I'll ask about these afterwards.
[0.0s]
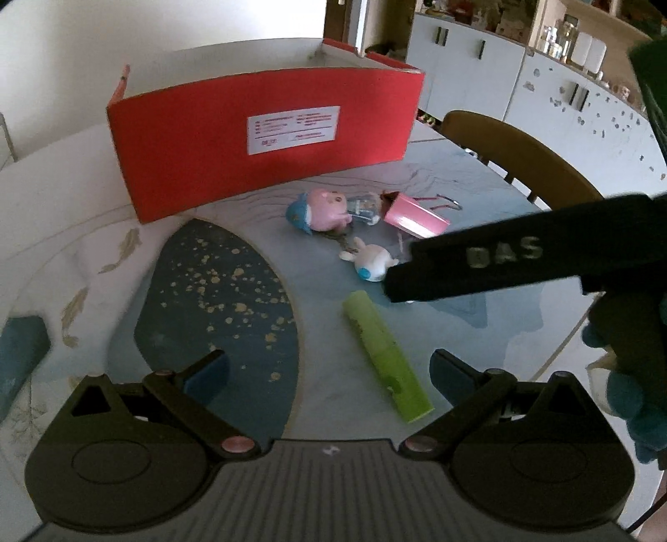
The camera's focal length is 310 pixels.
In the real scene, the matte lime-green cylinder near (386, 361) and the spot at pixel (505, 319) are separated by 11 cm, point to point.
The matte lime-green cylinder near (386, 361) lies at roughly 16 cm from the camera.
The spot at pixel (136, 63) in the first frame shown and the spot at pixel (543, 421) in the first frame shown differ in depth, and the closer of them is the spot at pixel (543, 421) in the first frame shown.
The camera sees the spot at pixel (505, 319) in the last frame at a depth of 20 cm.
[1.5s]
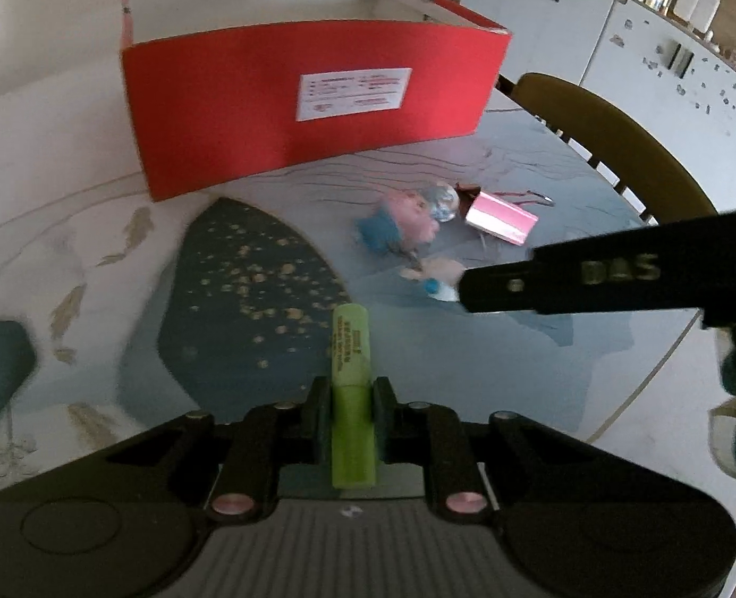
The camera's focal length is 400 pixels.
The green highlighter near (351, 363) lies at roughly 14 cm from the camera.
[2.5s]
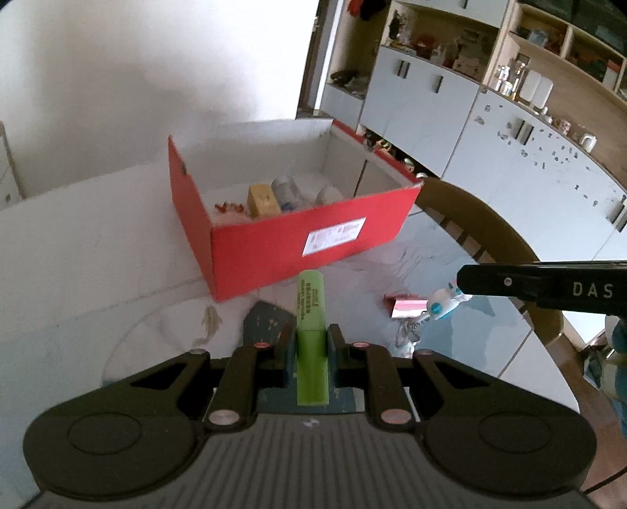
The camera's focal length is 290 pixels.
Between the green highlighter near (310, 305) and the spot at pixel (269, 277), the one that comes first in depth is the green highlighter near (310, 305).
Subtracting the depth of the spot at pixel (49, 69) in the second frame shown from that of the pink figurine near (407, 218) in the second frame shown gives -48 cm.
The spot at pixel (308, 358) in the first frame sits 17 cm from the camera.
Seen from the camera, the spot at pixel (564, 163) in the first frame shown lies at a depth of 36 cm.
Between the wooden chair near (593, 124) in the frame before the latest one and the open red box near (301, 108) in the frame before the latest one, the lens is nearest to the open red box.
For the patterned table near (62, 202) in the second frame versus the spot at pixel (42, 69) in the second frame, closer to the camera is the patterned table near (62, 202) in the second frame.
